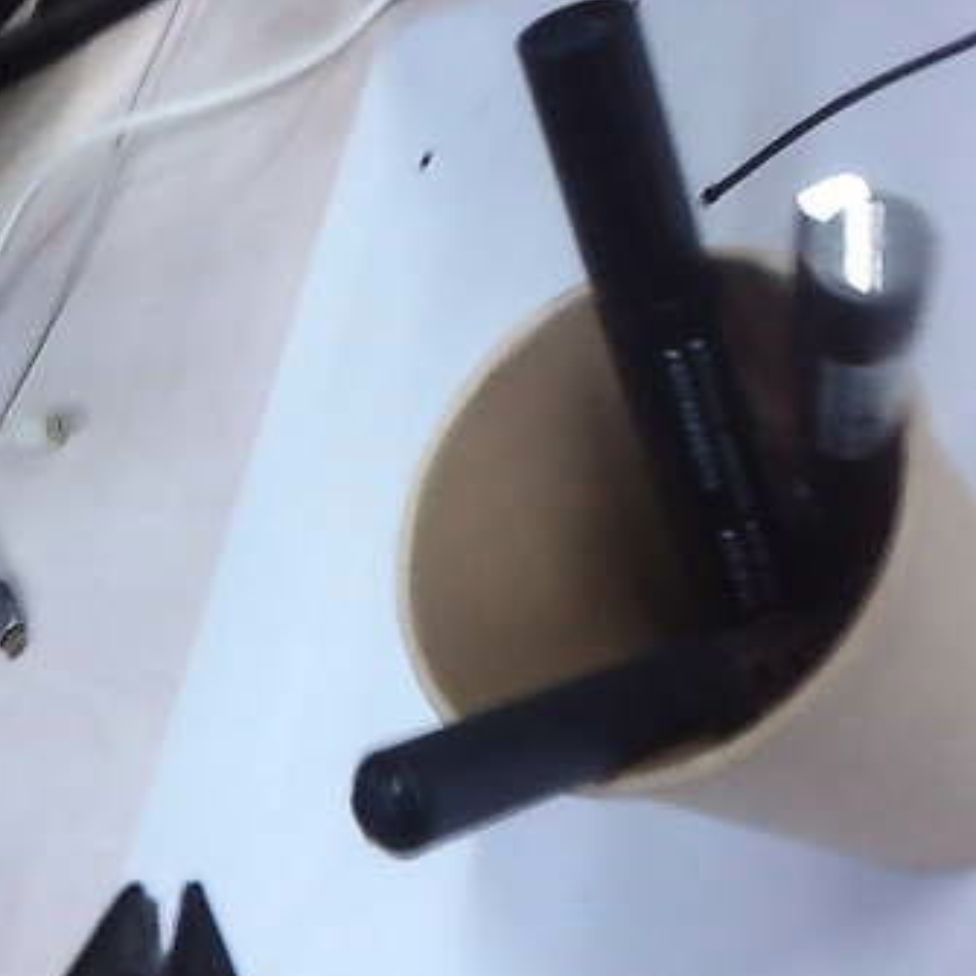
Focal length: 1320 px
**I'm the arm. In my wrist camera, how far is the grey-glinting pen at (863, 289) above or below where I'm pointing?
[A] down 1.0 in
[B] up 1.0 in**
B

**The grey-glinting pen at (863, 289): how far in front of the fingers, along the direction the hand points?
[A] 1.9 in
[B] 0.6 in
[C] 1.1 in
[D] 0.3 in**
A

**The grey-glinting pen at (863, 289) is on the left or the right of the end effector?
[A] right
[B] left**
A

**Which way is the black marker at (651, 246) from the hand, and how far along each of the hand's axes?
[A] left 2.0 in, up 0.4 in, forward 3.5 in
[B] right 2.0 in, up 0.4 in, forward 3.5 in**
B

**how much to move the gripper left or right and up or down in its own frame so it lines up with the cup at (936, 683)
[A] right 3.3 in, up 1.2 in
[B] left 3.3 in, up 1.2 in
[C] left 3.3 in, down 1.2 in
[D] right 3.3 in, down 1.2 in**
D

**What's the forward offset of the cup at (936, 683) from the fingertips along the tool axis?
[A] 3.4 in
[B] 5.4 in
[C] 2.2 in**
C

